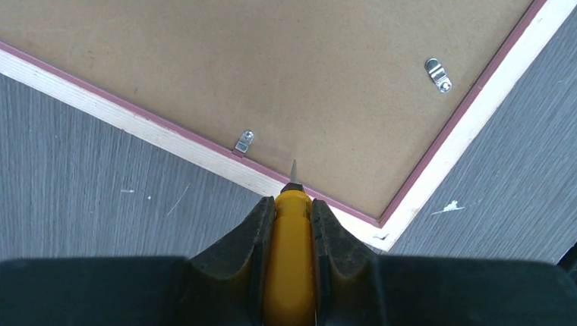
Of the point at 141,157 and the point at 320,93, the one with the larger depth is the point at 141,157.
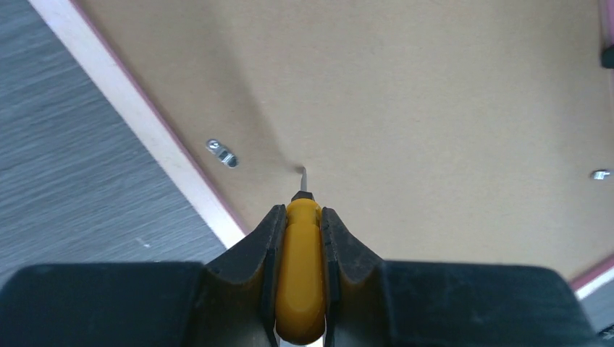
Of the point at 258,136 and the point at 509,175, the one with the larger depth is the point at 509,175.
